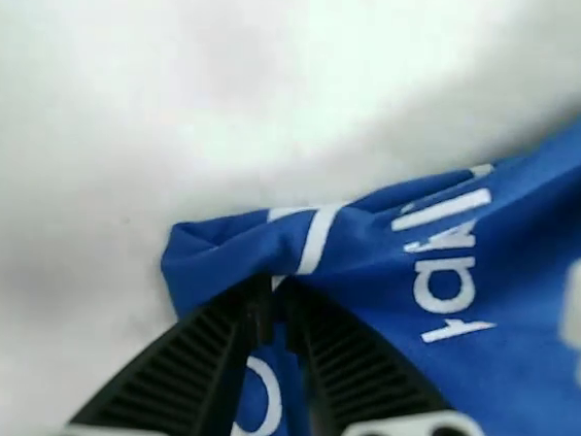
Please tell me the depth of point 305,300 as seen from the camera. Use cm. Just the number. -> 11.7
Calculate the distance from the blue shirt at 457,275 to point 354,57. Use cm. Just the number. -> 6.0
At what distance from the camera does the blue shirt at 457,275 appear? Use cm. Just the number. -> 11.9
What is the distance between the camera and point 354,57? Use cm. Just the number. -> 10.6
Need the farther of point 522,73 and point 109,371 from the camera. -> point 109,371
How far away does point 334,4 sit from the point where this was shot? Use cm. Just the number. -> 10.2
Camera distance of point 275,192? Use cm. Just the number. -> 11.6
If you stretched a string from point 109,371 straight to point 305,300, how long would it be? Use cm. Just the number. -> 6.3
